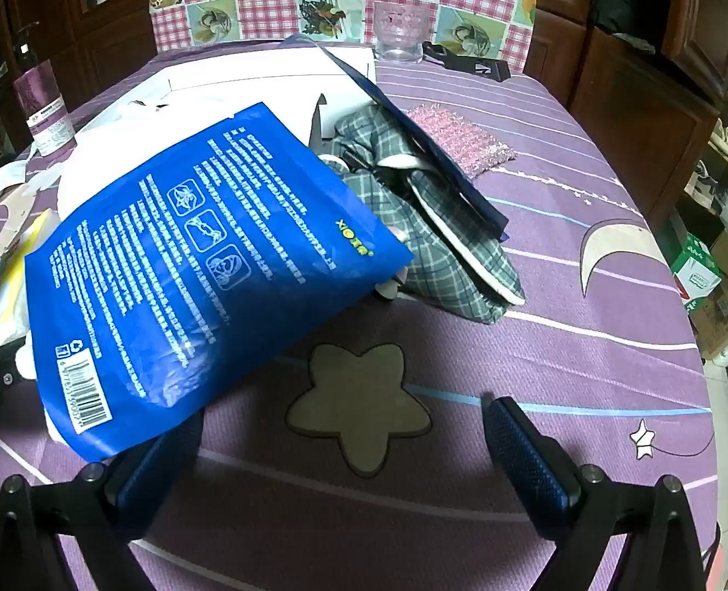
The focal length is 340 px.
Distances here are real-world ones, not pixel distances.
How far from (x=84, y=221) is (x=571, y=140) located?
15.93 inches

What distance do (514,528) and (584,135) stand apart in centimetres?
40.5

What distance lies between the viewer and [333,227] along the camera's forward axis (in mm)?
107

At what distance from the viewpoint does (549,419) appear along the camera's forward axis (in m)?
0.113

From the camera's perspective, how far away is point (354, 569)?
80 millimetres

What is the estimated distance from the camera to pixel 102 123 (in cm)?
22.1

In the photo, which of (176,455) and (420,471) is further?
(420,471)

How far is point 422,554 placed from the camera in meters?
0.084

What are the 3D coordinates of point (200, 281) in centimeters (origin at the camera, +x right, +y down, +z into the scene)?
(-5.0, -0.4, 9.4)

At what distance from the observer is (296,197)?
0.109 meters

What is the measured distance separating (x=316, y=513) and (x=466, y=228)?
4.44 inches

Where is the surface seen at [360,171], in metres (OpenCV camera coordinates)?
(-0.001, -0.045, 0.118)

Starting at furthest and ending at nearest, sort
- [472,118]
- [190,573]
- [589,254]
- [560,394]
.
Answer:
[472,118], [589,254], [560,394], [190,573]

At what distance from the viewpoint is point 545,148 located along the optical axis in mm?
259

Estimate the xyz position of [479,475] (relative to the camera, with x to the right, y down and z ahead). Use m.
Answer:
(0.041, 0.062, 0.100)

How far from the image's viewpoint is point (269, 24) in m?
0.477

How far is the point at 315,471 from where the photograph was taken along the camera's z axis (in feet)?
0.327

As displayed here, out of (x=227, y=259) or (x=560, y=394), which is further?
(x=560, y=394)

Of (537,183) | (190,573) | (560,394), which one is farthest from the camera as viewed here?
(537,183)

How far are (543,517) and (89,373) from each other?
0.446 ft

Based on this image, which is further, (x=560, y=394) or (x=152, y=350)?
(x=560, y=394)

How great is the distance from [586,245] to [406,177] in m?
0.138

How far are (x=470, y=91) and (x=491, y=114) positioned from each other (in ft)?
0.260
